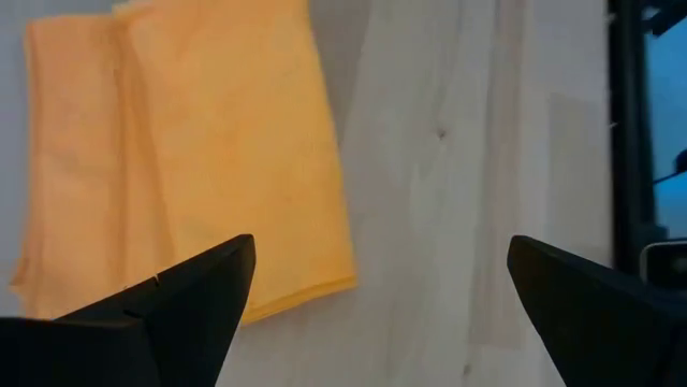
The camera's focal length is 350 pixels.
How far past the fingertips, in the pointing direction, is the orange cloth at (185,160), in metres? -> 0.115 metres ahead.
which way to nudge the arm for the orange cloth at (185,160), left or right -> Left, that's it.
